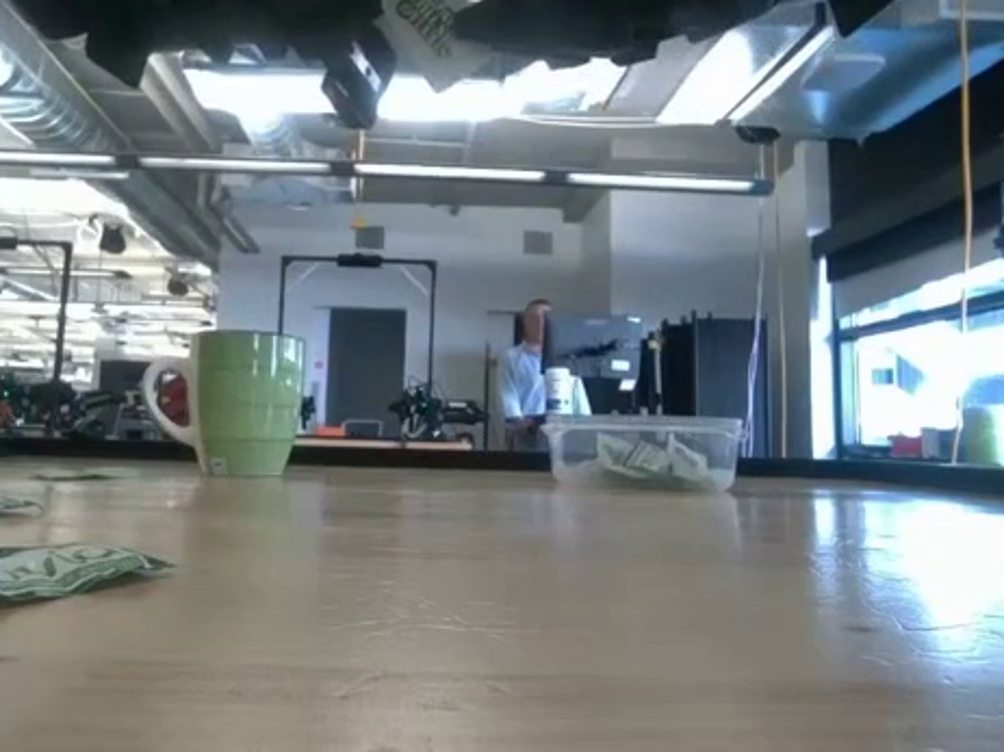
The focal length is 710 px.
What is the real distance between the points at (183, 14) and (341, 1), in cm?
8.9
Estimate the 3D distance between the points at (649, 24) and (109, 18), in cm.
29.3
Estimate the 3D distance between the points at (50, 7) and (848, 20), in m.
0.432
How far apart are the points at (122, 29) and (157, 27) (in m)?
0.028
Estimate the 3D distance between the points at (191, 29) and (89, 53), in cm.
6.8
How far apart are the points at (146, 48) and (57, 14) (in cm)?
5.2
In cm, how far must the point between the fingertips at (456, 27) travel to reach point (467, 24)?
0.7
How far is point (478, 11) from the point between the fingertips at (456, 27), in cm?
1.3
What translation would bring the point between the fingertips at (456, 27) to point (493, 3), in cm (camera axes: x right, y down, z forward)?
1.6, -0.7, -0.9
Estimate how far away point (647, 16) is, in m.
0.313
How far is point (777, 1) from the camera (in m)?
0.345
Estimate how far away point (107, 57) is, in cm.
40.8
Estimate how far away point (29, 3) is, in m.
0.397
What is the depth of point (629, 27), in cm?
31.1
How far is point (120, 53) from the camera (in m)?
0.414
